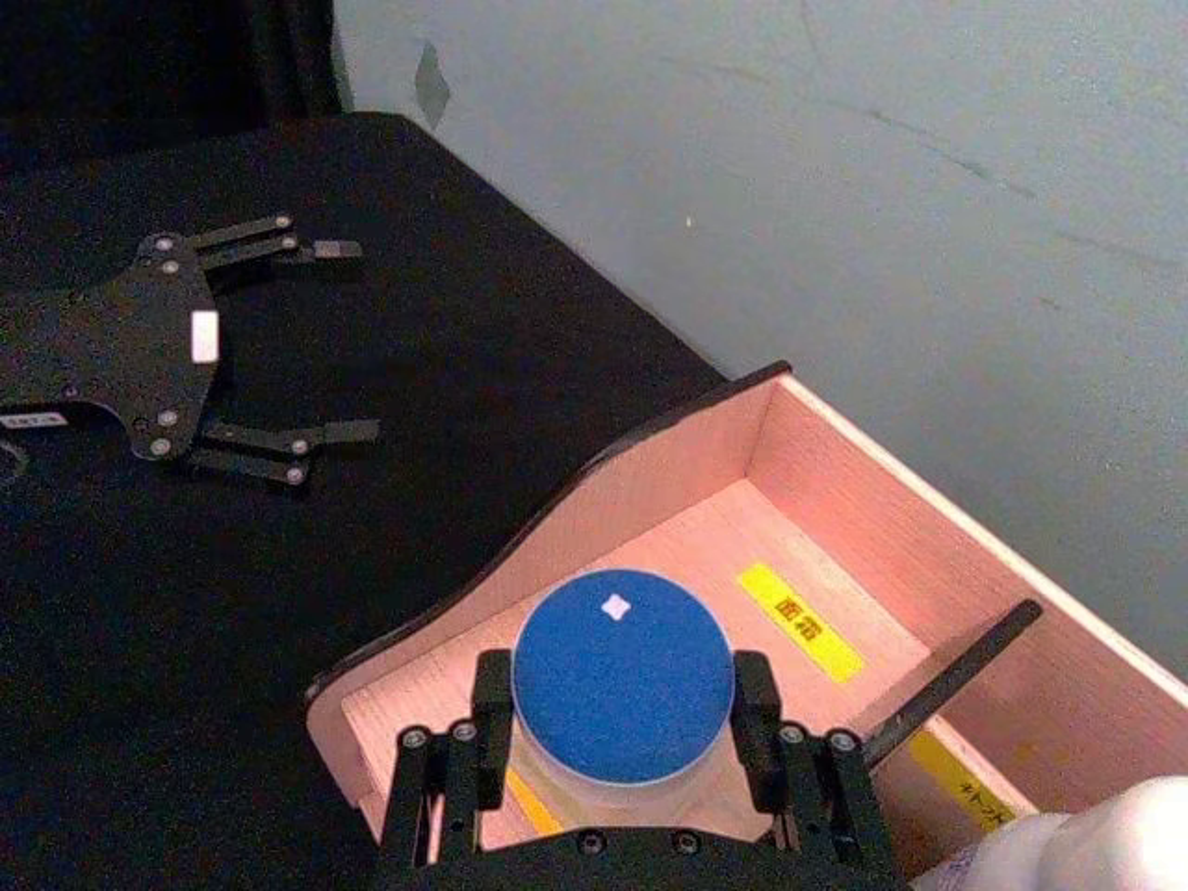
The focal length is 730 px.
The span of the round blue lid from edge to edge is 0.046 meters.
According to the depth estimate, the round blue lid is 0.153 meters from the camera.
